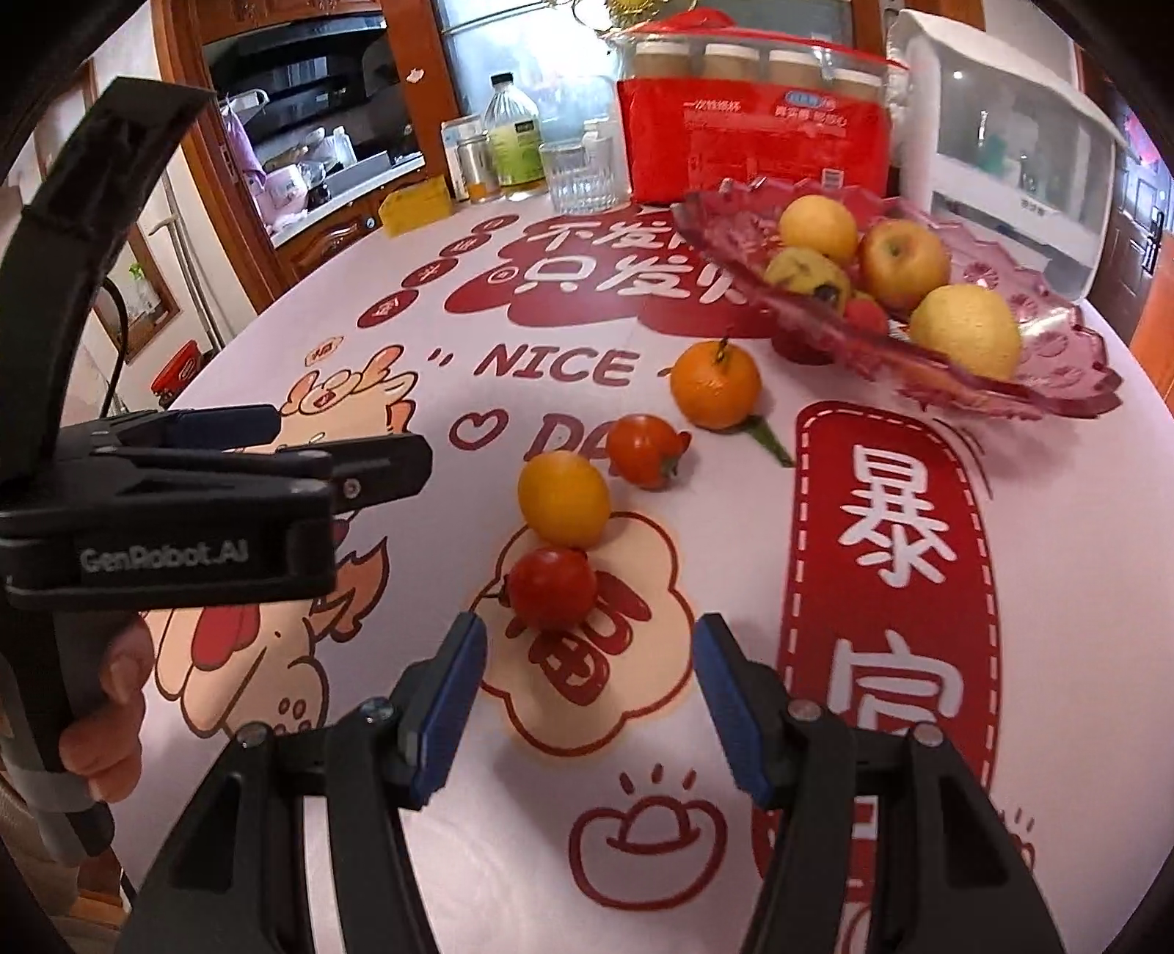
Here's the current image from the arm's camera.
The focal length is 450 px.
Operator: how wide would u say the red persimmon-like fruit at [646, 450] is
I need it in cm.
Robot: About 3.0 centimeters
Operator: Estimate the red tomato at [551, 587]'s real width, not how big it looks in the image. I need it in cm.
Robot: About 2.8 centimeters
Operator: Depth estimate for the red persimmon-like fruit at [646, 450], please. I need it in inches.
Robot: About 6.4 inches
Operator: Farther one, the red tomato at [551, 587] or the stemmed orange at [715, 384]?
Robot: The stemmed orange
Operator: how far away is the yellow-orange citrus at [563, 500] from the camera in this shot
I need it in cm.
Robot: About 15.1 centimeters
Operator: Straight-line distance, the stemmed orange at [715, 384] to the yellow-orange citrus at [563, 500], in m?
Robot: About 0.077 meters
